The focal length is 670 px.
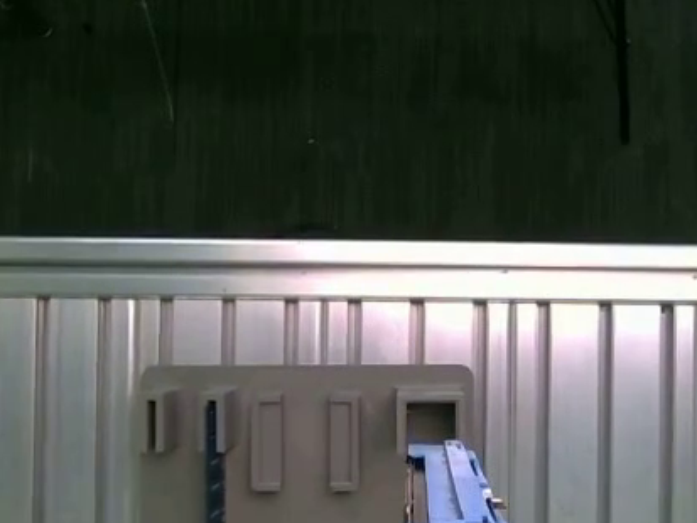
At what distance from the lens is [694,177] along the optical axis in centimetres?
116.4

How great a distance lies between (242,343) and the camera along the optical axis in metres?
0.42

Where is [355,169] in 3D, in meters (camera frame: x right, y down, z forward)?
(0.014, -0.165, 1.233)

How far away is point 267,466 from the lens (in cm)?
40.0

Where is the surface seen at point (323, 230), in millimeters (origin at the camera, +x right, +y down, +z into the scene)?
(-44, -55, 1231)

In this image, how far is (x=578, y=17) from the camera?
120.9 cm

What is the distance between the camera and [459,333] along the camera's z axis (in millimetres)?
413

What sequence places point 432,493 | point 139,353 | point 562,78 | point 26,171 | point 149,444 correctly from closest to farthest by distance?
point 432,493 < point 149,444 < point 139,353 < point 562,78 < point 26,171

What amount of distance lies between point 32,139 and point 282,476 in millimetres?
1112

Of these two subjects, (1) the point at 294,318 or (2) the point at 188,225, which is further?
(2) the point at 188,225

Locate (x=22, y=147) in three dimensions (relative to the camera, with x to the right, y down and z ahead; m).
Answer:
(-0.598, -0.208, 1.310)

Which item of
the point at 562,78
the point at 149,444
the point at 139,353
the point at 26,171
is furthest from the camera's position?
the point at 26,171

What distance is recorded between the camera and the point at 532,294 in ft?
1.35

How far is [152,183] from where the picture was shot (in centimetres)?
127.8

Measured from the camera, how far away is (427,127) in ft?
4.01

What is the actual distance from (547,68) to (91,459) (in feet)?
3.45

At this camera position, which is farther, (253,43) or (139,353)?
(253,43)

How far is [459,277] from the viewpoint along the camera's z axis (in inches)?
16.39

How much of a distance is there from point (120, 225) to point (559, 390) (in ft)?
3.42

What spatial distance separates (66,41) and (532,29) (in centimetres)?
85.7

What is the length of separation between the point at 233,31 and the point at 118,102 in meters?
0.25

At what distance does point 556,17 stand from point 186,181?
0.74m

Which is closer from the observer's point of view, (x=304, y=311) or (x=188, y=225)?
(x=304, y=311)
